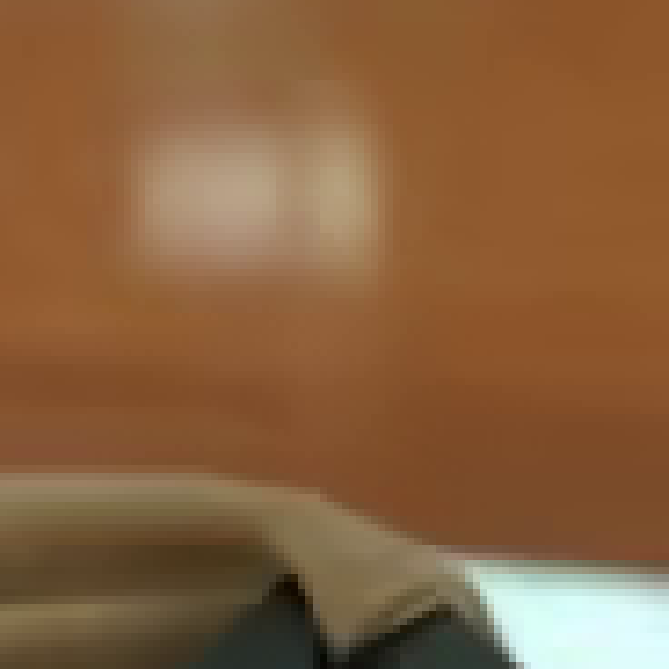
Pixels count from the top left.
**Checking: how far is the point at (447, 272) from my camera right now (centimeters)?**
96.8 cm

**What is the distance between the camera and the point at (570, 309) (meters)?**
0.937 m

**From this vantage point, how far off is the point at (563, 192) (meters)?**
0.999 m

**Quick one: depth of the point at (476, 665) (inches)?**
6.3 in

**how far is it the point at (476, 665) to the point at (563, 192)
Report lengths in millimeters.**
856 mm

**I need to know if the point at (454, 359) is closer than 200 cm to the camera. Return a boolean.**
true

